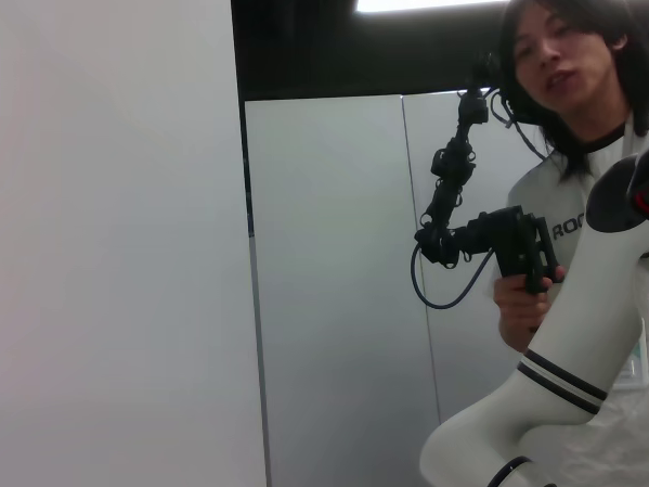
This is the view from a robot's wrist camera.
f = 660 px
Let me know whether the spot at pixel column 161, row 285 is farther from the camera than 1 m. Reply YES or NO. NO.
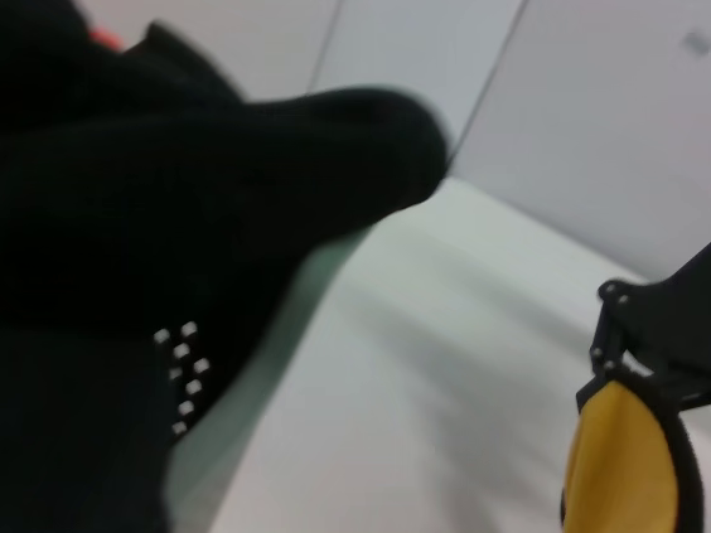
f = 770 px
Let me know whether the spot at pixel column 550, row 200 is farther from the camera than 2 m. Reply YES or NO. NO.
